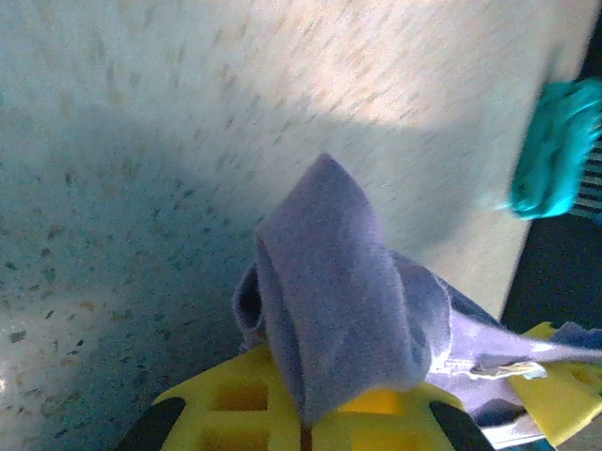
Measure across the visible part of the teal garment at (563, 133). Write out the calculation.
Actual span ≈ 14.5 cm
Edges: (534, 218), (582, 80)
Span in pixels = √((582 − 534)² + (218 − 80)²) = 146 px
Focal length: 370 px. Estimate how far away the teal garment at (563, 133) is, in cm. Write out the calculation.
Depth = focal length × actual span ÷ span in pixels = 370 × 14.5 ÷ 146 = 36.7 cm
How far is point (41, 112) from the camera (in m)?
0.07
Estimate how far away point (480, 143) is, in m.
0.29
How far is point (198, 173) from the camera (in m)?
0.10
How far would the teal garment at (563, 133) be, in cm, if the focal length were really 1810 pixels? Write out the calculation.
Depth = focal length × actual span ÷ span in pixels = 1810 × 14.5 ÷ 146 = 179.8 cm
